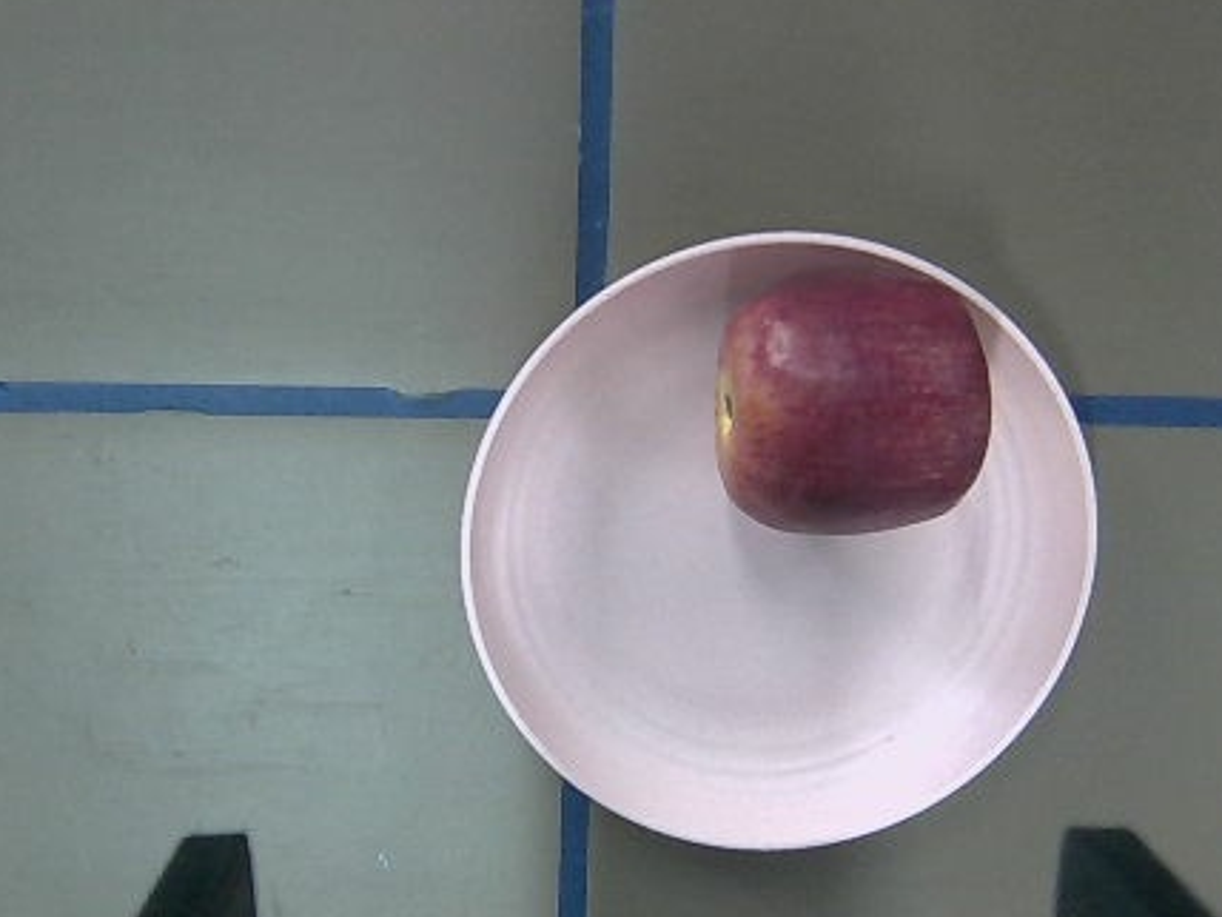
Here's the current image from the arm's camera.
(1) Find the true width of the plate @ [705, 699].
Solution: 196 millimeters.
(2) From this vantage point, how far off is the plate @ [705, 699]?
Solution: 443 millimeters.
